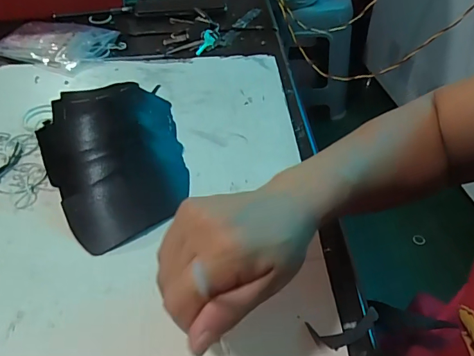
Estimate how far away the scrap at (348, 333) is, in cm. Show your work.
Edge pixels: (309, 332), (378, 316)
Actual span ≈ 5.6 cm
Span in pixels = √((378 − 309)² + (332 − 316)²) = 71 px
Focal length ≈ 400 px
Depth = focal length × actual span ÷ span in pixels = 400 × 5.6 ÷ 71 = 31.5 cm
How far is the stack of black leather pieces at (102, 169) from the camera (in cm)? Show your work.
Edge pixels: (62, 92), (108, 251)
Actual span ≈ 17.5 cm
Span in pixels = √((108 − 62)² + (251 − 92)²) = 166 px
Depth = focal length × actual span ÷ span in pixels = 400 × 17.5 ÷ 166 = 42.2 cm
